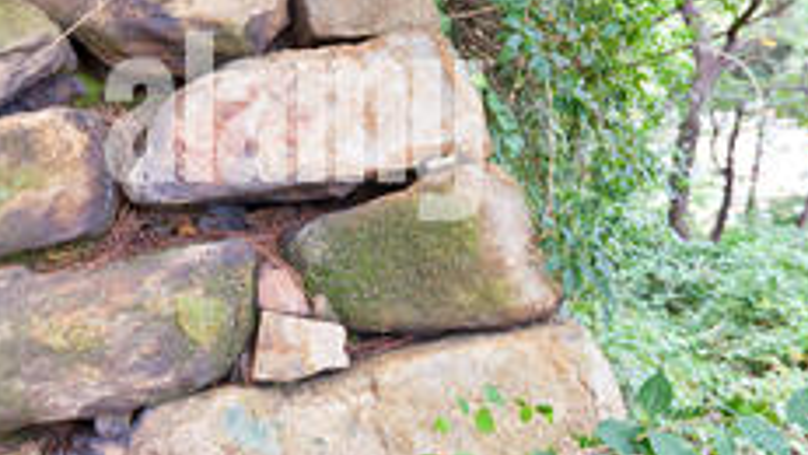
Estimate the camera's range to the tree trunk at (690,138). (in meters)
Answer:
5.108
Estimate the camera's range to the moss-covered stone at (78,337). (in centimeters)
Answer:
168.6
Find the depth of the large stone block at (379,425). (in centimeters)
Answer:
169.2
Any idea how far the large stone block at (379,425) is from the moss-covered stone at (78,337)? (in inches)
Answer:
25.7
